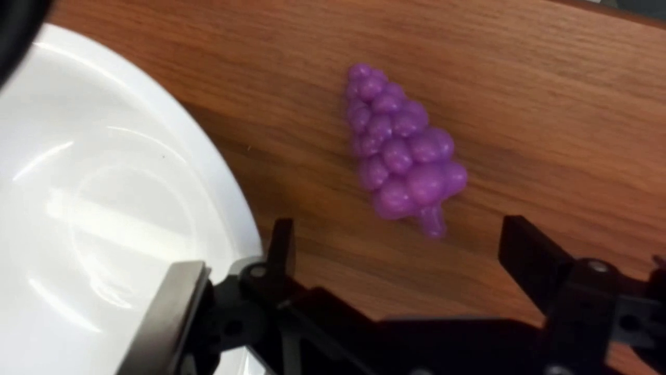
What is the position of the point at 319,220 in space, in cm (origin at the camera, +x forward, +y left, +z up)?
(21.1, 0.8, -1.7)

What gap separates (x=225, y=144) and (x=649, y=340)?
19.6 cm

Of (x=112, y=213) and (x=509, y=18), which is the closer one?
(x=509, y=18)

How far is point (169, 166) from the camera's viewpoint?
20.3 centimetres

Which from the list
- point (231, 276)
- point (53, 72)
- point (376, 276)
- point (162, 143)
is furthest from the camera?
point (376, 276)

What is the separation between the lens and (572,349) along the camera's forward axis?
0.075 m

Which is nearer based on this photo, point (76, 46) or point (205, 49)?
point (76, 46)

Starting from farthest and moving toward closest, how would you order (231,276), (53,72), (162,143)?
(162,143) > (53,72) > (231,276)

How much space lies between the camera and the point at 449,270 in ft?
0.664

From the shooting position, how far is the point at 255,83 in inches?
7.99

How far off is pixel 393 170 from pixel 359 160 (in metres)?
0.037

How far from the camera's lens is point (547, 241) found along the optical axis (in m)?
0.133

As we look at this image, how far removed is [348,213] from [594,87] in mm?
130

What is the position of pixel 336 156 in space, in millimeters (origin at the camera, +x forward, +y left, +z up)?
(202, -2, 17)

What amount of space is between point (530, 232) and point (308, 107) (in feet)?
0.393

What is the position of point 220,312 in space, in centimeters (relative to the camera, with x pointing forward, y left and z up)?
(10.9, 3.2, -3.5)

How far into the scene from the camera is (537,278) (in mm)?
135

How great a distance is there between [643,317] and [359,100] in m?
0.132

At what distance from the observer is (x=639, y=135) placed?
0.571 ft

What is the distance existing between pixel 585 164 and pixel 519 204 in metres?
0.034

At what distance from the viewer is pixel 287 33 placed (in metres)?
0.195

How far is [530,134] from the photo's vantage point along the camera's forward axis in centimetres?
18.2

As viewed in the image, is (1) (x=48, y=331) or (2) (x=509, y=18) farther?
(1) (x=48, y=331)
